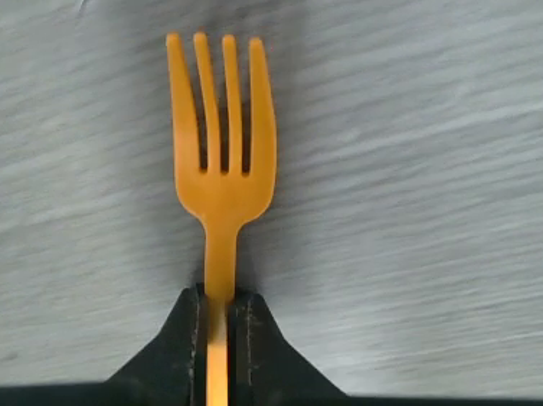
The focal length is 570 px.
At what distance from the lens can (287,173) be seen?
13.4cm

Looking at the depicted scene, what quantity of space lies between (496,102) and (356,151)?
3.1cm

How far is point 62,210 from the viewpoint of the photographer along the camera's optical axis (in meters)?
0.142

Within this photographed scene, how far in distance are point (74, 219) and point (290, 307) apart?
62 mm

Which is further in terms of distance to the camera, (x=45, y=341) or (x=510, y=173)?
(x=45, y=341)

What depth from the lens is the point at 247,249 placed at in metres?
0.145

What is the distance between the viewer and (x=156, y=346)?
0.323 feet

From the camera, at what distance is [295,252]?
145 millimetres

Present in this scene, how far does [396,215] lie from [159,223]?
0.059 m

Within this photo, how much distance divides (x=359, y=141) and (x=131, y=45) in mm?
54

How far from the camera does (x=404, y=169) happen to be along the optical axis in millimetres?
132

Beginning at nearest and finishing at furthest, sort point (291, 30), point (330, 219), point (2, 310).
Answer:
1. point (291, 30)
2. point (330, 219)
3. point (2, 310)

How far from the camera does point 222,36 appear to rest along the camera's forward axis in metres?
0.118

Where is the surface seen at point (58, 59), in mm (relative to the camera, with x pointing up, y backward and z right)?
(31, -122, -47)

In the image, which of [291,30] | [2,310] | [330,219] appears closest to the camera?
[291,30]

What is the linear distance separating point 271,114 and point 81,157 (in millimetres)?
48

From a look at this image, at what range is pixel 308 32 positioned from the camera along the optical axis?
0.117 m

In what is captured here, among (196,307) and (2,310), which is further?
(2,310)

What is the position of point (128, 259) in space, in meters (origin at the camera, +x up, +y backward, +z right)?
(-0.015, -0.149, -0.038)

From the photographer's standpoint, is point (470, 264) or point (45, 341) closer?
point (470, 264)

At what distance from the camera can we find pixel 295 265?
0.147 meters

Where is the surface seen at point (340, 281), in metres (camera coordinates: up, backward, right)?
(-0.021, -0.149, 0.018)

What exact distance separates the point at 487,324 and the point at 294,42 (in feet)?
0.301
